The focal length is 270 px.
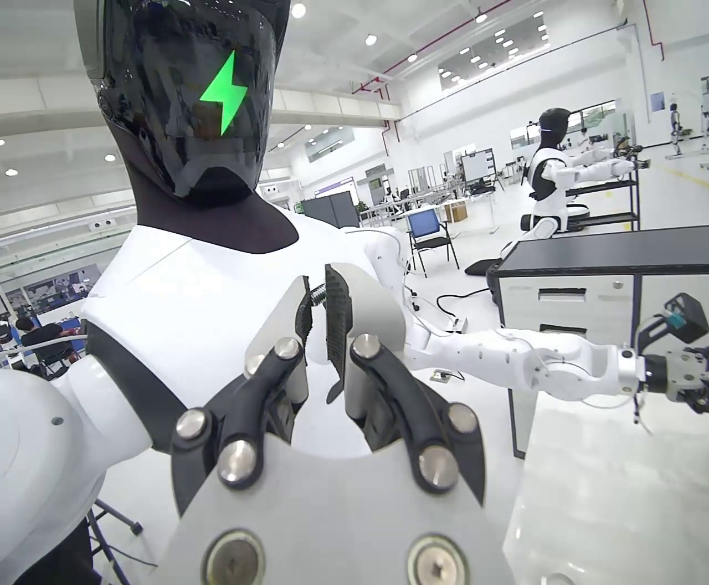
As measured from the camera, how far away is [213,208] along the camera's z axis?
27.9cm

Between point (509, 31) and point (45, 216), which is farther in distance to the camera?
point (509, 31)

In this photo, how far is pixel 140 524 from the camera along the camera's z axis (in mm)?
1292

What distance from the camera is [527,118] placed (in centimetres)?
499.3

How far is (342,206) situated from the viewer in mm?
4848

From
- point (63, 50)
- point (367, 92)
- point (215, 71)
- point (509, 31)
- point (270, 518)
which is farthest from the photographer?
point (367, 92)

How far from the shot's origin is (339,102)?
5641 millimetres

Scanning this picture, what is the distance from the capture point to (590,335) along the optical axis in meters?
0.733

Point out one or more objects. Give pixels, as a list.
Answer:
- small threaded bolt [317, 294]

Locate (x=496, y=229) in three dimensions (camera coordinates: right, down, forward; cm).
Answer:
(261.6, -93.3, 432.5)

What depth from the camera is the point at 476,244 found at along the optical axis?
4006mm

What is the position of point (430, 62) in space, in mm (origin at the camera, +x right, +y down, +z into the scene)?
(2080, -5059, 5712)

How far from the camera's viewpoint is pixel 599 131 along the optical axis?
418.7cm

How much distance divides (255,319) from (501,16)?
23.776 feet

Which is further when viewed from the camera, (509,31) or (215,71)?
(509,31)

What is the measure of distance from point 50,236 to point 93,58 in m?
6.101

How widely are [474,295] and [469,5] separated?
5330 millimetres

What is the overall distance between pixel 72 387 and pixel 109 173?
6244 mm
